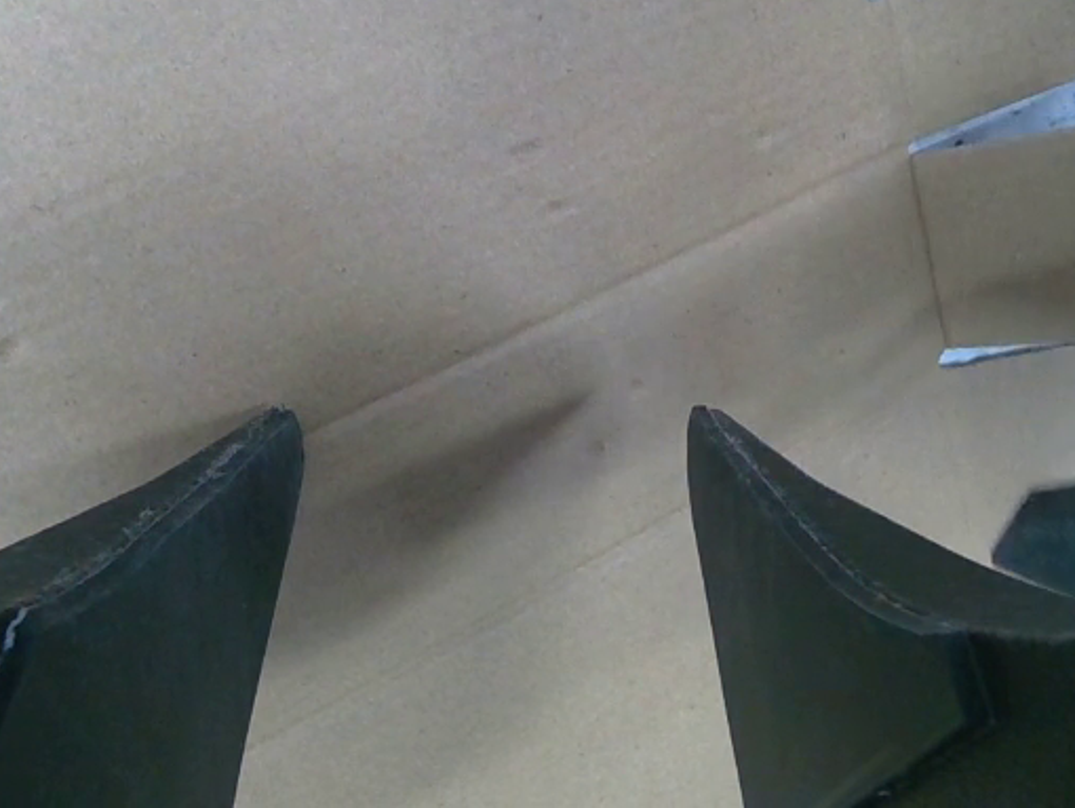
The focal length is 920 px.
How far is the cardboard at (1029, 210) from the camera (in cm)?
19.3
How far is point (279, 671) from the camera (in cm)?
16.2
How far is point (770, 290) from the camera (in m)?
0.180
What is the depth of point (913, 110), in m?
0.182
